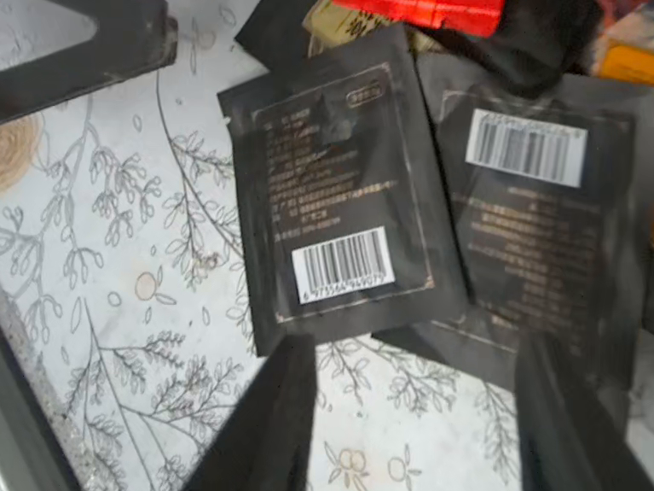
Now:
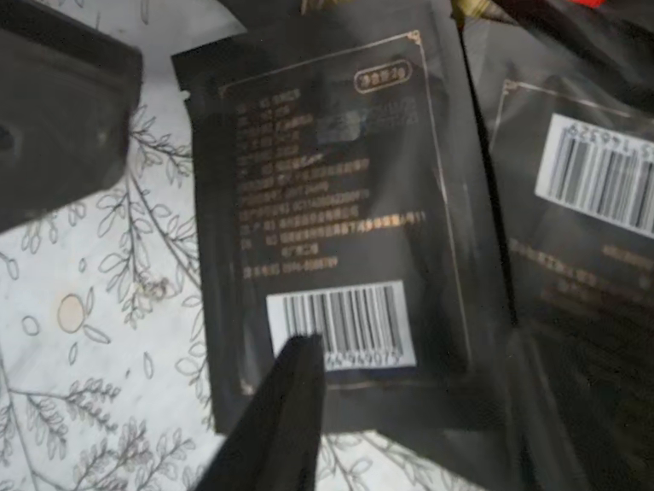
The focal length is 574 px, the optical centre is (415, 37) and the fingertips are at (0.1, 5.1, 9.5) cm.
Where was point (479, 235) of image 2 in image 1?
[432, 191]
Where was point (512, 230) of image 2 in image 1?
[452, 186]
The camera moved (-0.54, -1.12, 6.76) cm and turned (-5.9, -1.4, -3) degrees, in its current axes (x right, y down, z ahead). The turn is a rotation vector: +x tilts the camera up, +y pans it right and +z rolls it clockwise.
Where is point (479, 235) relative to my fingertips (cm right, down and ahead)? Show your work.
Match in image 1: (432, 191)
Lens distortion: small
Without the rotation = (432, 191) rotated by (5.9, 1.4, 3) degrees = (439, 130)
Parallax in y = 130 - 235 = -105 px
Pixels from centre = 130 - 37 = 93 px
Depth = (focal length · move down - pixels from centre · move ahead) / parallax = (574 · (-1.12) - 93 · 6.76) / (-105) = (-642.88 - 628.68) / (-105) = -1271.56 / (-105) = 12.1 cm
Right of the camera ≈ 1.4 cm
Down from the camera ≈ 3.9 cm
From the fingertips = (right, down, depth) - fingertips = (1.4, 3.9, 12.1) - (0.1, 5.1, 9.5) = (1.3, -1.2, 2.6) cm
Is that point where the fingertips would close? no
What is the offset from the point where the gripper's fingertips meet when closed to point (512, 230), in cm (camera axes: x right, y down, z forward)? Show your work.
Match in image 1: (452, 186)
Lens distortion: small
Without the rotation = (452, 186) rotated by (5.9, 1.4, 3) degrees = (459, 127)
Parallax in y = 127 - 230 = -103 px
Pixels from centre = 127 - 37 = 90 px
Depth = (focal length · move down - pixels from centre · move ahead) / parallax = (574 · (-1.12) - 90 · 6.76) / (-103) = (-642.88 - 608.4) / (-103) = -1251.28 / (-103) = 12.1 cm
Right of the camera ≈ 2.0 cm
Down from the camera ≈ 3.8 cm
From the fingertips = (right, down, depth) - fingertips = (2.0, 3.8, 12.1) - (0.1, 5.1, 9.5) = (1.9, -1.3, 2.6) cm
Is that point where the fingertips would close? no
